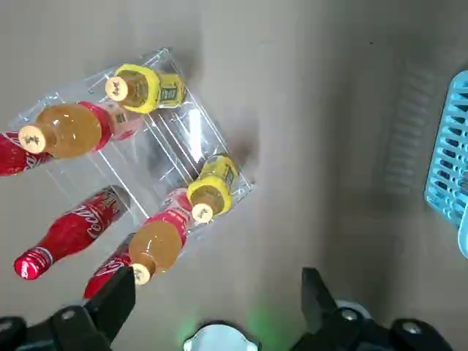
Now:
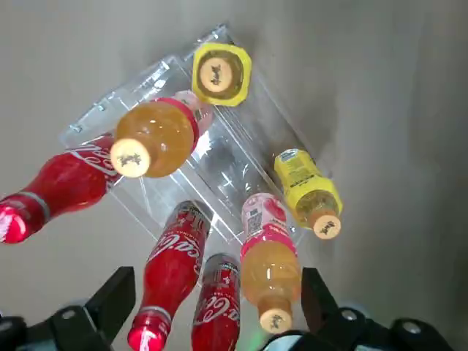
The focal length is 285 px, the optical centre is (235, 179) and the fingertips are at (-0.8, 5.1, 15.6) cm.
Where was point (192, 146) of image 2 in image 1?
[100, 140]
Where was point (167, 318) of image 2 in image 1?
[49, 258]
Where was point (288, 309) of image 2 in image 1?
[151, 269]
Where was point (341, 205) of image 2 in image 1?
[228, 201]
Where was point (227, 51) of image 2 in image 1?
[136, 72]
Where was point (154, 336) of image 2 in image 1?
[34, 267]
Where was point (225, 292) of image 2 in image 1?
[124, 258]
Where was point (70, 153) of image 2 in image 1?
[2, 133]
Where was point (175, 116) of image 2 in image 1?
[86, 116]
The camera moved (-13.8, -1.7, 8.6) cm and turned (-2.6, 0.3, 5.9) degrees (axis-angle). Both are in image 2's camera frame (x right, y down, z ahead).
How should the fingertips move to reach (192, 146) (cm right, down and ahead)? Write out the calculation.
Same point in image 1: (100, 140)
Lens distortion: small
Without the rotation = (100, 140) rotated by (2.6, -0.3, -5.9) degrees = (93, 141)
Disparity in x = 93 − 192 = -99 px
Pixels from centre = 93 − 235 = -142 px
Depth = (focal length × move right − pixels from centre × move ahead) / disparity = (285 × (-13.8) − (-142) × 8.6) / (-99) = (-3933 − (-1221.2)) / (-99) = -2711.8 / (-99) = 27.4 cm
Right of the camera = (x − centre x) × depth / focal length = (192 − 235) × 27.4 / 285 = -4.1 cm
Down from the camera = (y − centre y) × depth / focal length = (146 − 179) × 27.4 / 285 = -3.2 cm
Offset = (right, down, depth) − fingertips = (-4.1, -3.2, 27.4) − (-0.8, 5.1, 15.6) = (-3.3, -8.3, 11.8) cm
Would the fingertips close on that exact spot? no
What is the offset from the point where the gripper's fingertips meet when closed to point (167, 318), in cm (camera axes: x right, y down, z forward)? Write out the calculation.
Same point in image 1: (49, 258)
Lens distortion: small
Without the rotation = (49, 258) rotated by (2.6, -0.3, -5.9) degrees = (58, 263)
Disparity in x = 58 − 167 = -109 px
Pixels from centre = 58 − 235 = -177 px
Depth = (focal length × move right − pixels from centre × move ahead) / disparity = (285 × (-13.8) − (-177) × 8.6) / (-109) = (-3933 − (-1522.2)) / (-109) = -2410.8 / (-109) = 22.1 cm
Right of the camera = (x − centre x) × depth / focal length = (167 − 235) × 22.1 / 285 = -5.3 cm
Down from the camera = (y − centre y) × depth / focal length = (318 − 179) × 22.1 / 285 = 10.8 cm
Offset = (right, down, depth) − fingertips = (-5.3, 10.8, 22.1) − (-0.8, 5.1, 15.6) = (-4.5, 5.7, 6.5) cm
Would the fingertips close on that exact spot? no
